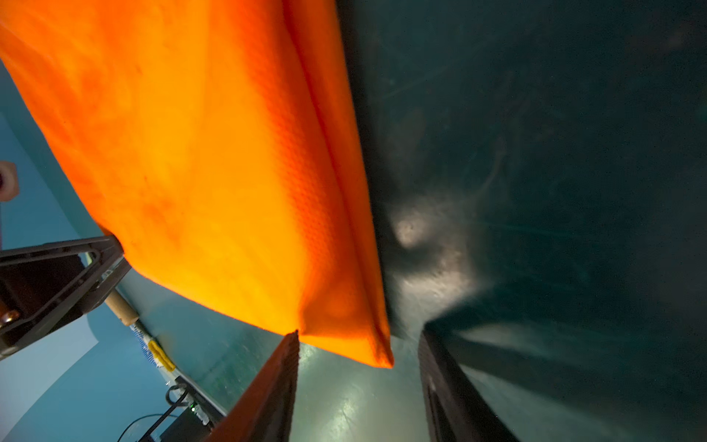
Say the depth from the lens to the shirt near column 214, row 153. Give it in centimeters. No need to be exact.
Looks like 8 cm.

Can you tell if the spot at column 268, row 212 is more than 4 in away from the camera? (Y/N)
N.

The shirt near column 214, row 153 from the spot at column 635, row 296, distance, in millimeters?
My estimate is 118 mm.

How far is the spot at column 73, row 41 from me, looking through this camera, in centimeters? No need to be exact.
11 cm, roughly.

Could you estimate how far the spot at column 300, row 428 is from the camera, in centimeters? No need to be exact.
Around 22 cm.

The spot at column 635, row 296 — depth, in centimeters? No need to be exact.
It's about 6 cm away.

